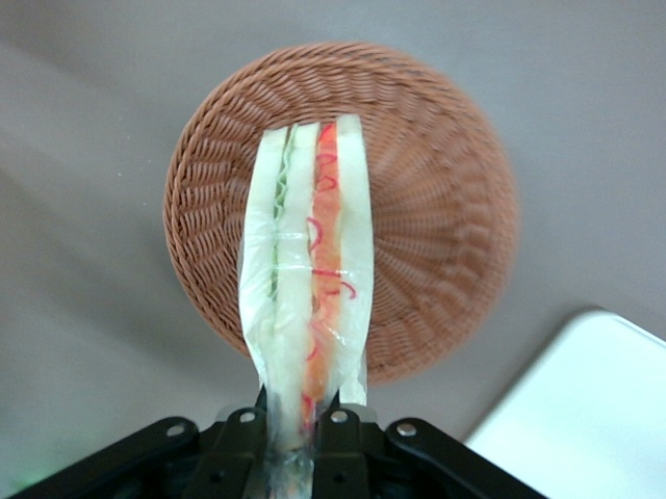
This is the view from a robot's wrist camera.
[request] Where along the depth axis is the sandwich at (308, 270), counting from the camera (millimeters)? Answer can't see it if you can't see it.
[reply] 141 mm
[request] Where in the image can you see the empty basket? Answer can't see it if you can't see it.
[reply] (427, 208)
